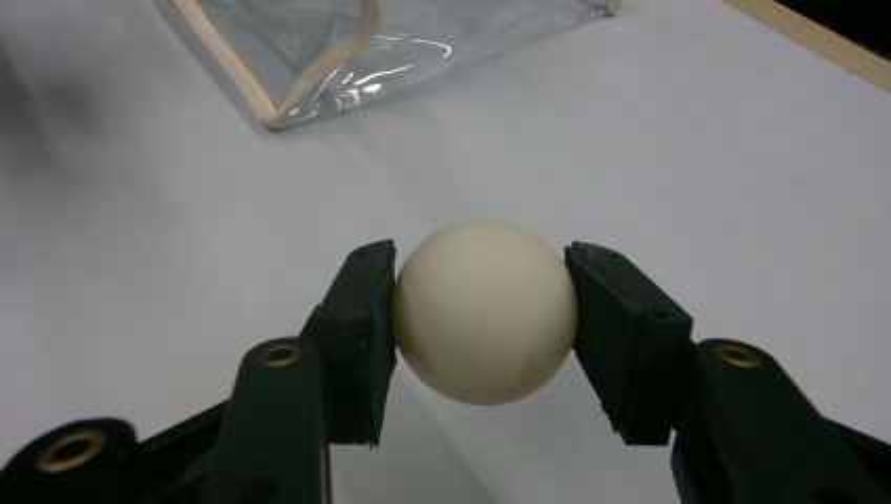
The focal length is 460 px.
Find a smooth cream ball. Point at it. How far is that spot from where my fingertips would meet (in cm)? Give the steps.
Where the fingertips would meet: at (480, 278), depth: about 11.2 cm
Smooth cream ball: at (484, 295), depth: about 7.1 cm
Forward = object depth - fingertip depth = 7.1 - 11.2 = -4.1 cm
Right of the fingertips: about -0.3 cm
Down from the fingertips: about 0.0 cm
Total distance = sqrt(forward^2 + right^2 + down^2) = sqrt((-4.1)^2 + (-0.3)^2 + 0.0^2) = 4.1 cm
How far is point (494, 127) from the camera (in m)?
0.233
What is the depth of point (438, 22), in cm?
28.3
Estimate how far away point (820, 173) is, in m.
0.237
